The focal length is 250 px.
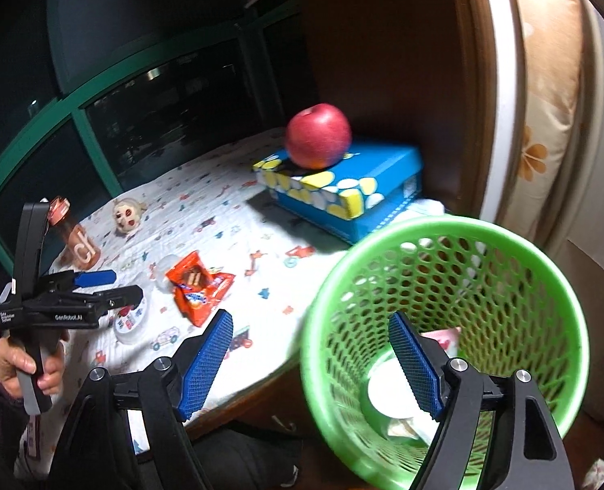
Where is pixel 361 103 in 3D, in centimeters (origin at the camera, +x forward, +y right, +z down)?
(35.0, 9.5, -23.1)

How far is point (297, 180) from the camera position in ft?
1.028

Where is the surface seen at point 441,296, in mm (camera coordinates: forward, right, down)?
(296, 190, 69)

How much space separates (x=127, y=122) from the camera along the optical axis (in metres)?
0.580

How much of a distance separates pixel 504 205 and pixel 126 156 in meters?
1.151

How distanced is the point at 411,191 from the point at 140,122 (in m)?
0.804

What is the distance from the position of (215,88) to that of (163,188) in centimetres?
38.2

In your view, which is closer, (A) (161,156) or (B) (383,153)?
(B) (383,153)

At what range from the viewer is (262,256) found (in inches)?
14.01

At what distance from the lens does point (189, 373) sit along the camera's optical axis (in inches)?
2.75

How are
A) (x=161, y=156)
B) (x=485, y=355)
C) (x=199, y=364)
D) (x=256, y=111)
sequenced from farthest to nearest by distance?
(x=256, y=111)
(x=161, y=156)
(x=485, y=355)
(x=199, y=364)

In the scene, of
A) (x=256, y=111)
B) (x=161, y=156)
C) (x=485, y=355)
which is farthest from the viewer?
(x=256, y=111)

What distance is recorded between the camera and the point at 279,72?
0.705 meters

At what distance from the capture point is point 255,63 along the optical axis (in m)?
0.695

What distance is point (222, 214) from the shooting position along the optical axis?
47.7 centimetres

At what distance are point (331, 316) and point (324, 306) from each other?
1.4 centimetres

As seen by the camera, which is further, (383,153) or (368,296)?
(383,153)

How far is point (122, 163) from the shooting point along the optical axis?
635 millimetres

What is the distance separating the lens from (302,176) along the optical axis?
0.315 metres

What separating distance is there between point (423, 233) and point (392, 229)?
3.8cm

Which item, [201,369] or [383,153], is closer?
[201,369]

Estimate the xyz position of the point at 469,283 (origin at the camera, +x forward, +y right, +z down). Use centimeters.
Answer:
(26.5, 21.4, 5.0)

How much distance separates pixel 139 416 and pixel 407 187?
466 mm
